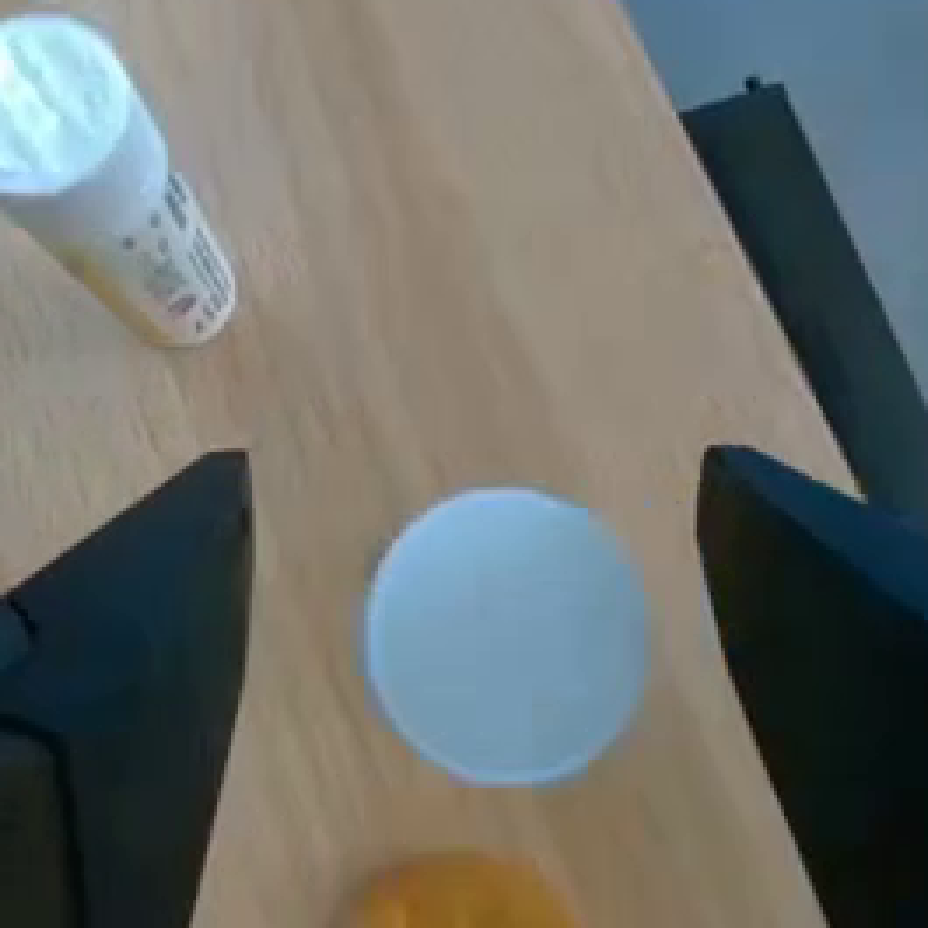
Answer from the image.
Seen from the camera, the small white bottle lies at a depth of 4.2 inches.
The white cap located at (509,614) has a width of 1.0 inches.
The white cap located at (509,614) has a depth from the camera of 4.1 inches.
